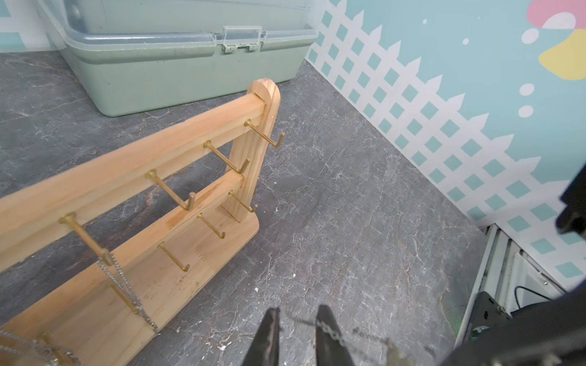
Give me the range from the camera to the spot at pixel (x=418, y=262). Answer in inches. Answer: 16 in
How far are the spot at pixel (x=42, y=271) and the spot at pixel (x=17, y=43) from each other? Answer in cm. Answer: 38 cm
